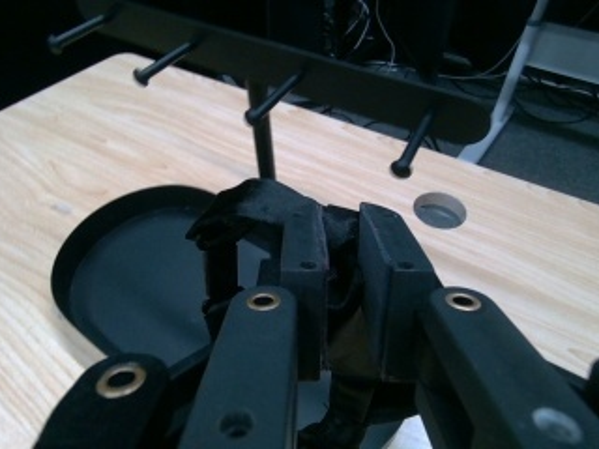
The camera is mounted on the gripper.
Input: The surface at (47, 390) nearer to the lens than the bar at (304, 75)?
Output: no
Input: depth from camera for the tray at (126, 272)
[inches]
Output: 14
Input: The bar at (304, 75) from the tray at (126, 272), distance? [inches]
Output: 9
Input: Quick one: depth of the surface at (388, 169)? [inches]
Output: 17
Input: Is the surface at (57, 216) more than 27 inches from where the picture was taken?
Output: no
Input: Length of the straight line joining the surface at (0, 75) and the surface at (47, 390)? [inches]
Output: 37
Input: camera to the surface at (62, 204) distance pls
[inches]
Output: 16
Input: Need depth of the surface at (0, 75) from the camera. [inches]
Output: 36
